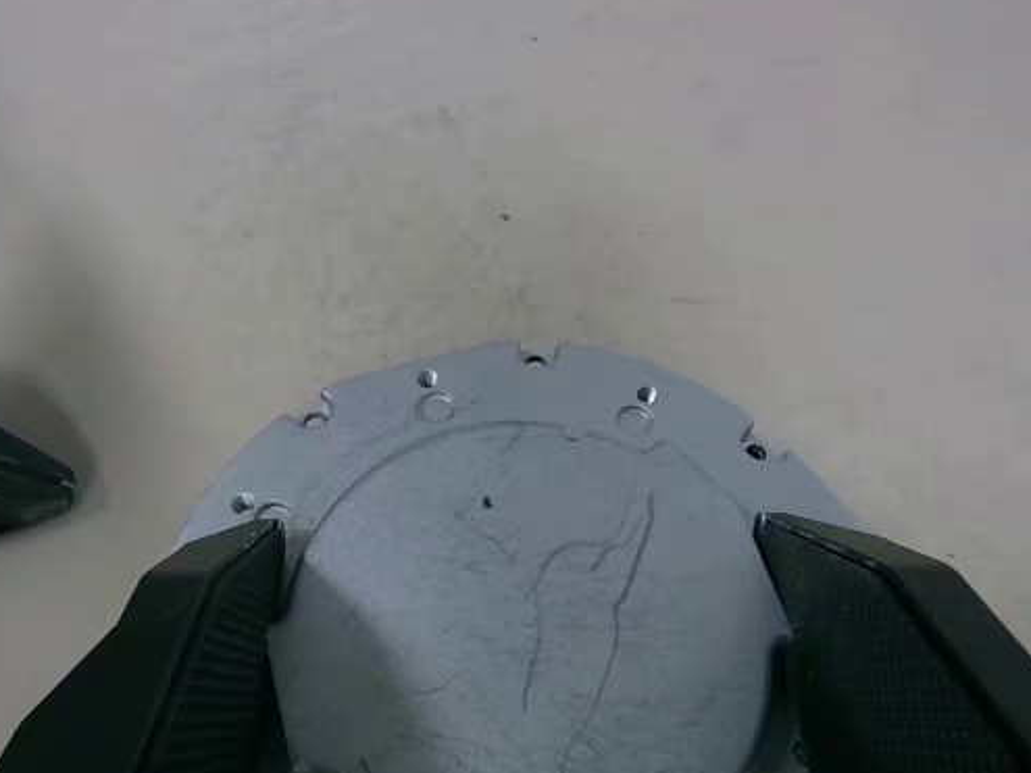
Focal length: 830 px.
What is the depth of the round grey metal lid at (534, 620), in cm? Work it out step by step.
Real size ≈ 7.1 cm
Edges: (213, 488), (766, 716)
Size in the image = √((766 - 213)² + (716 - 488)²) = 598 px
Distance from the camera = focal length × real size / size in the image = 830 × 7.1 / 598 = 9.9 cm
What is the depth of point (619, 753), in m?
0.09
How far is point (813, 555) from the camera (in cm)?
8.7
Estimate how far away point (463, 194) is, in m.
0.19
